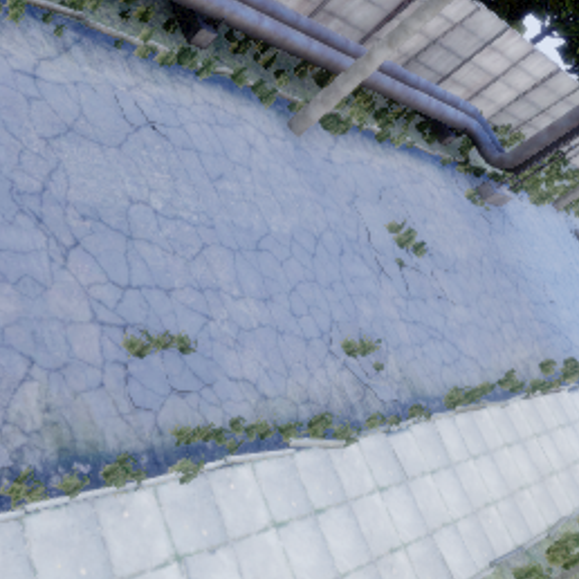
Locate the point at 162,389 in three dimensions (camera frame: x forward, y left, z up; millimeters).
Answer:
(10289, 1872, -1449)

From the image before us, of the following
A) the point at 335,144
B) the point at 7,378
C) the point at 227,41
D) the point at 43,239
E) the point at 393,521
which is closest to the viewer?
the point at 7,378

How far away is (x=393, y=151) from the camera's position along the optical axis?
75.4ft

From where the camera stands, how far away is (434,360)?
1739 centimetres

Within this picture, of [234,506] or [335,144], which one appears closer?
[234,506]

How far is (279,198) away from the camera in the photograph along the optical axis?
15.9 metres

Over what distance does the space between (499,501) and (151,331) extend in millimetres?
9413

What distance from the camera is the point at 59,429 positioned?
8.68m

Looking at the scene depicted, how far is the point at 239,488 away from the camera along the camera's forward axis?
10.5 m

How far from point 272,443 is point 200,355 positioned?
1828mm

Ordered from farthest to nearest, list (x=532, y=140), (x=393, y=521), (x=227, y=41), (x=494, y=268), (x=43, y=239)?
(x=532, y=140)
(x=494, y=268)
(x=227, y=41)
(x=393, y=521)
(x=43, y=239)

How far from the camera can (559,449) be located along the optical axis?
2012 centimetres

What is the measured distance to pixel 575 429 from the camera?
2179 centimetres

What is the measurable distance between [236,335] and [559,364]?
49.2 ft

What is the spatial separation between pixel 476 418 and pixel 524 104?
21204mm

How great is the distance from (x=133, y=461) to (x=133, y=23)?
10.2 m

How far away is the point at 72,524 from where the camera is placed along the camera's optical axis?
8.17 metres

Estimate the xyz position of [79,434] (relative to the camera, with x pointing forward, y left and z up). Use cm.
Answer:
(888, 268, -183)

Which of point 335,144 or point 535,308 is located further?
point 535,308

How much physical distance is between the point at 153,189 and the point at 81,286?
3.09m

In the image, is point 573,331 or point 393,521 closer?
point 393,521

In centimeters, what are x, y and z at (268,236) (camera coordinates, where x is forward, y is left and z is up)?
(1474, 49, 108)

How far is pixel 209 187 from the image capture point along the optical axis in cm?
1409
